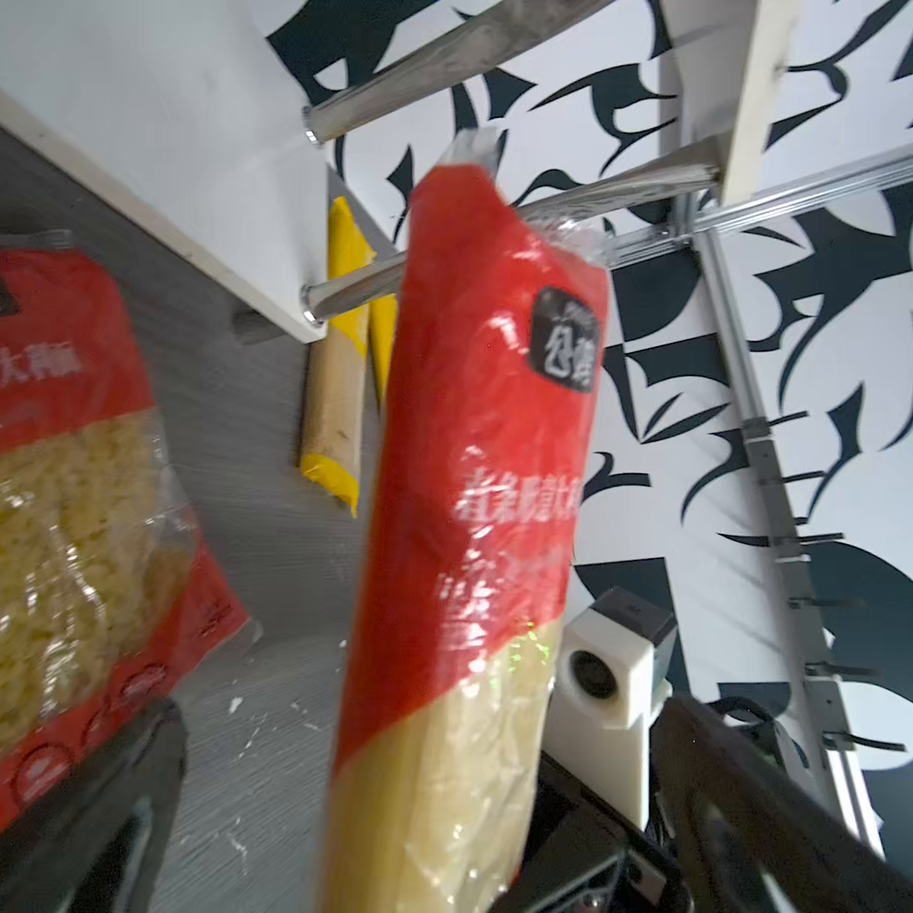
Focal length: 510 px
The straight-line distance between the gripper tips and the long red packet at (474,513) is 5 cm.
